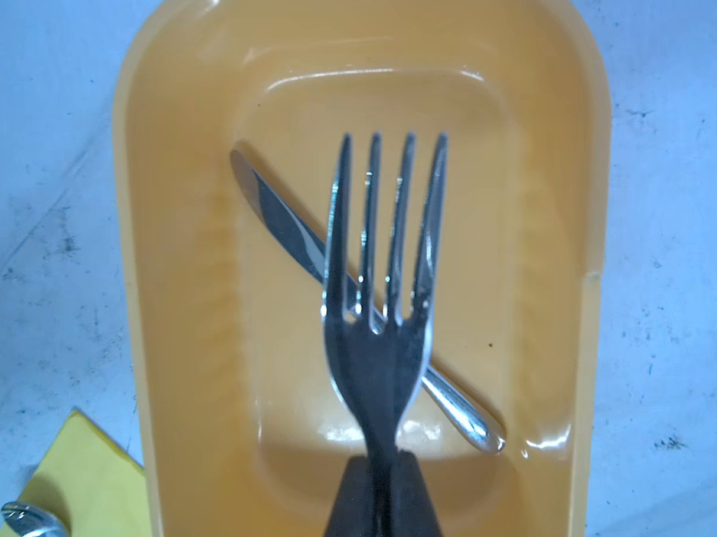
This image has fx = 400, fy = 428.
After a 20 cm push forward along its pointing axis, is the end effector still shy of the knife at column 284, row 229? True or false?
false

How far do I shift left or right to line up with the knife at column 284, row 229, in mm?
About 44 mm left.

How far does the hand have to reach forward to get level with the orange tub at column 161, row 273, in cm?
Around 7.5 cm forward.

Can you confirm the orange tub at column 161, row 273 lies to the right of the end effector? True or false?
false

